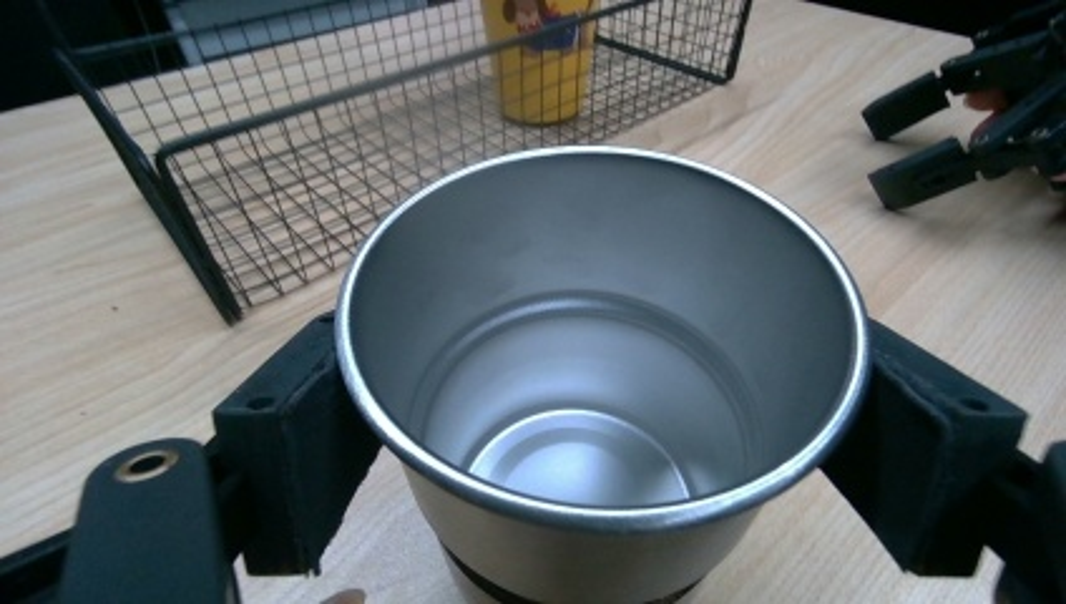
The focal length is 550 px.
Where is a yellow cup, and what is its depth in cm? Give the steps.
Location: (541, 69)
Edges: (494, 61), (589, 61)
Apparent size = 589 - 494 = 95 px
Real size ≈ 5.9 cm
Depth = focal length · real size / apparent size = 550 · 5.9 / 95 = 34.2 cm
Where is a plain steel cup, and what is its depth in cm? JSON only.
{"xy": [602, 318], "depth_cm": 12.5}
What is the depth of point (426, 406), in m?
0.103
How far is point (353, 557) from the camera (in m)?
0.164
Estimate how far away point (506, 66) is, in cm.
33.4
